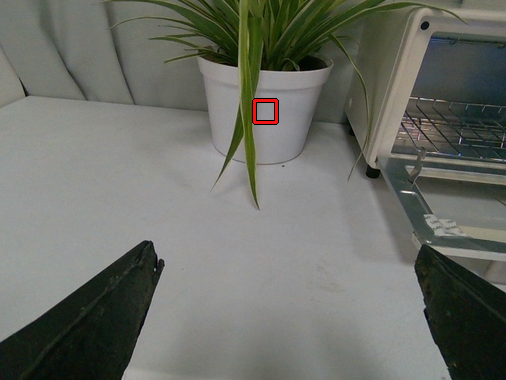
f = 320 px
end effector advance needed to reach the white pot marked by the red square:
30.1 cm
